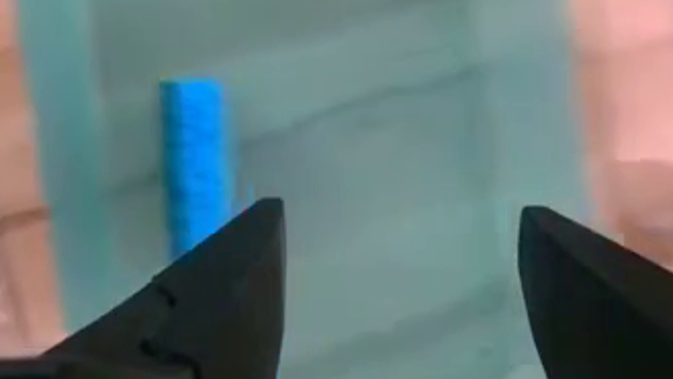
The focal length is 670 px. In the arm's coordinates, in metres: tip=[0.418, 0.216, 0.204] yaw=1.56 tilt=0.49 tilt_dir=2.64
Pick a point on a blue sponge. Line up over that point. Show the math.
Blue sponge: at (195, 160)
Going straight down, the gripper lands at: (275, 193)
Offset right in the picture ≈ -0.035 m
Offset up in the picture ≈ 0.013 m
Picture right, in the arm's axes = (cos(yaw), sin(yaw)) = (cos(1.56), sin(1.56)) = (0.011, 1.000)
Picture up, in the arm's axes = (-sin(yaw), cos(yaw)) = (-1.000, 0.011)
Move = offset right × picture right + offset up × picture up = -0.035 × (0.011, 1.000) + 0.013 × (-1.000, 0.011) = (-0.013, -0.035) m
Goal = tip + move = (0.418, 0.216) + (-0.013, -0.035) = (0.405, 0.181) m
Length of the move = √((-0.013)² + (-0.035)²) = 0.037 m
Lined up before moving (within 0.02 m)? 0.037 ≥ 0.02, so no
